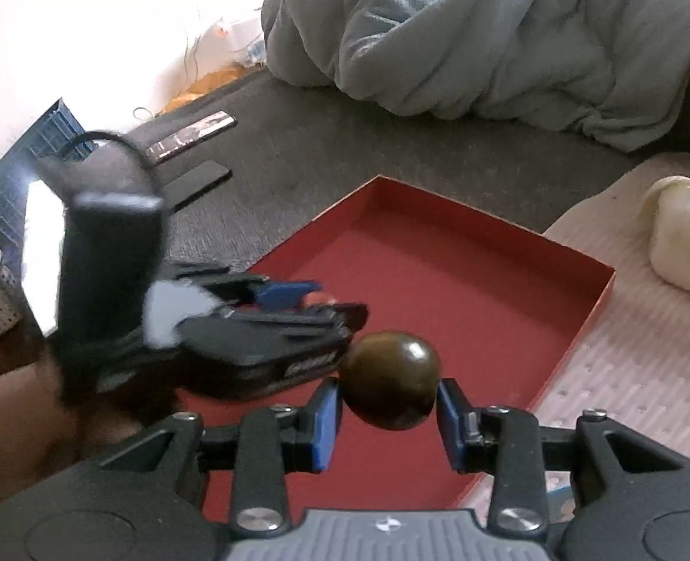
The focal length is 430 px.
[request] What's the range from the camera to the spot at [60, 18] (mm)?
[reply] 1129
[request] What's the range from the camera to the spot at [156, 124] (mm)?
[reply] 777
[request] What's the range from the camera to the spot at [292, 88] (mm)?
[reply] 729
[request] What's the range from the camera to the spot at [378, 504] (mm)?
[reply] 231
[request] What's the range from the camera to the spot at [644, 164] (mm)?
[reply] 392
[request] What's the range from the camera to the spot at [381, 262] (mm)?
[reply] 372
